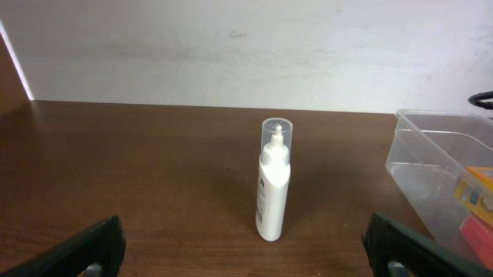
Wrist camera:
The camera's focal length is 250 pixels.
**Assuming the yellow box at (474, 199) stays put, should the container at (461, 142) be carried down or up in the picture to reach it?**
down

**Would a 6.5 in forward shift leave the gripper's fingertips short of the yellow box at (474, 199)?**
No

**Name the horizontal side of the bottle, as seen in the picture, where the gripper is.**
left

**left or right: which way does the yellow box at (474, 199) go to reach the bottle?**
left

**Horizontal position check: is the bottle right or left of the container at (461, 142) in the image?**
left

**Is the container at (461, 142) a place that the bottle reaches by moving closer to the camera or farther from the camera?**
farther

